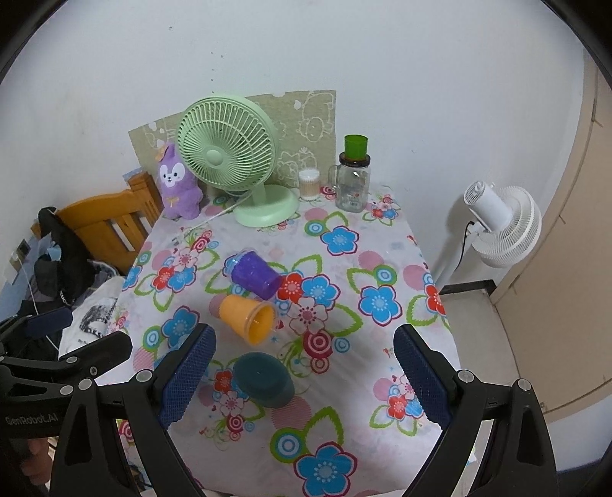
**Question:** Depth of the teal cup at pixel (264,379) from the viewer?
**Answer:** Depth: 23.3 centimeters.

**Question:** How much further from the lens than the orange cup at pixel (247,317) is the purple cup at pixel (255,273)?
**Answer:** Roughly 7.1 centimeters.

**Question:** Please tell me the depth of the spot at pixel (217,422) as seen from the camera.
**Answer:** About 28.0 centimeters.

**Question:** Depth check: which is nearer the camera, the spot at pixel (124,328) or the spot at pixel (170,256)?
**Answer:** The spot at pixel (124,328) sits closer.

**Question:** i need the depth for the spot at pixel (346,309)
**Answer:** Looks like 40.3 centimeters.

